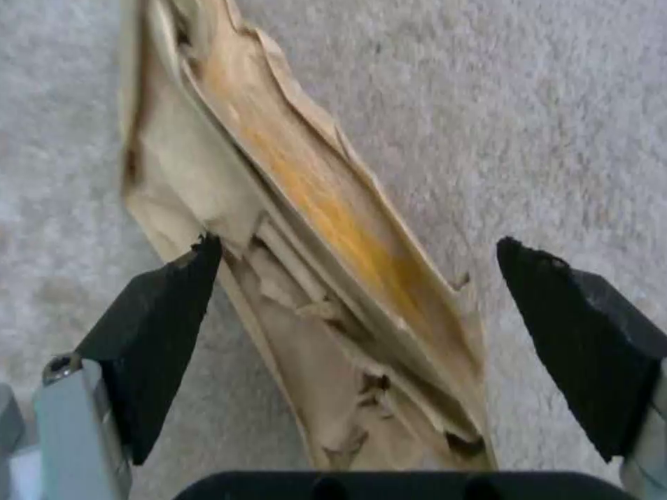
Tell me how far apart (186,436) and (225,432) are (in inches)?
0.57

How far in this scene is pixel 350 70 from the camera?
16.0 centimetres

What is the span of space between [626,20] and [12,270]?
311mm

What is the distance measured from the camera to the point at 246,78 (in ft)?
0.420

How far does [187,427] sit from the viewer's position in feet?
0.425

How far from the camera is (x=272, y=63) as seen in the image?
5.14 inches

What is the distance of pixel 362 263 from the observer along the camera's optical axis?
12.0 cm

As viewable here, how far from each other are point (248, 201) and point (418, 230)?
7.7cm

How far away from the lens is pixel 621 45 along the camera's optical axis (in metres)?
0.189

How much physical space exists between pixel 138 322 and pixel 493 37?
18.7cm

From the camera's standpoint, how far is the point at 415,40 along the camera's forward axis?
168mm

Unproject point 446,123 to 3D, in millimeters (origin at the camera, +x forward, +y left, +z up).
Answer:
(165, -55, 46)

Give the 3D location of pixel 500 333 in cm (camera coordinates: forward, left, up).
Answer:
(15.5, -7.6, -2.9)

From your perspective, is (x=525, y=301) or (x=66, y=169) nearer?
(x=525, y=301)

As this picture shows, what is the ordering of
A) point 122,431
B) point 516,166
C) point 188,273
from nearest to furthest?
point 122,431
point 188,273
point 516,166

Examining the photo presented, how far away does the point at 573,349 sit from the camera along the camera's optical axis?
90mm

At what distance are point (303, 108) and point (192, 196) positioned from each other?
47mm

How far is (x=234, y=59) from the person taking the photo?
0.128 m

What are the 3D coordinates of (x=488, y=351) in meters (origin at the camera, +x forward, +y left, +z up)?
(0.153, -0.070, -0.034)

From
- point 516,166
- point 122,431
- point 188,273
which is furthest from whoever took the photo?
point 516,166

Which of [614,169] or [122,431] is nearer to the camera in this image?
[122,431]

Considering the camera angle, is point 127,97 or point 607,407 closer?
point 607,407

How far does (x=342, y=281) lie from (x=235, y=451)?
67 millimetres
